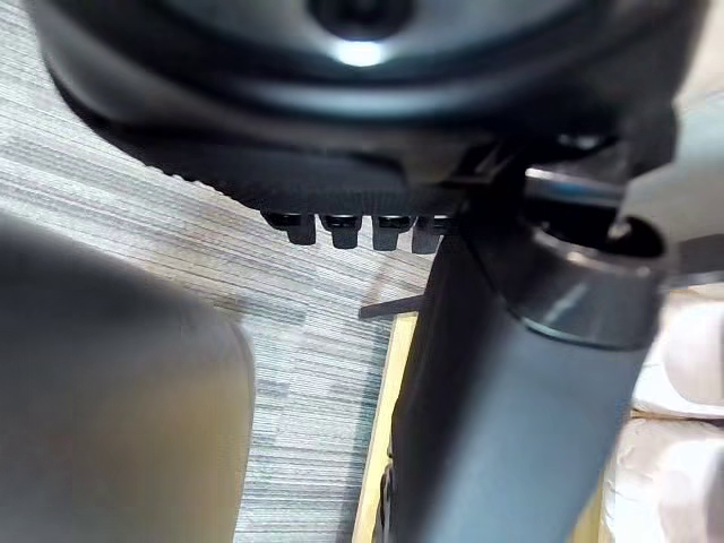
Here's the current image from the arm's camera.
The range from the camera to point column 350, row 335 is 58.5 cm.
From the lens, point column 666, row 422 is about 22.2 cm away.
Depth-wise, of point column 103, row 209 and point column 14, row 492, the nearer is point column 14, row 492.
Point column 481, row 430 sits 4.9 cm from the camera.
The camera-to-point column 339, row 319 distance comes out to 58.0 cm.
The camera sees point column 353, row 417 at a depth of 57.9 cm.
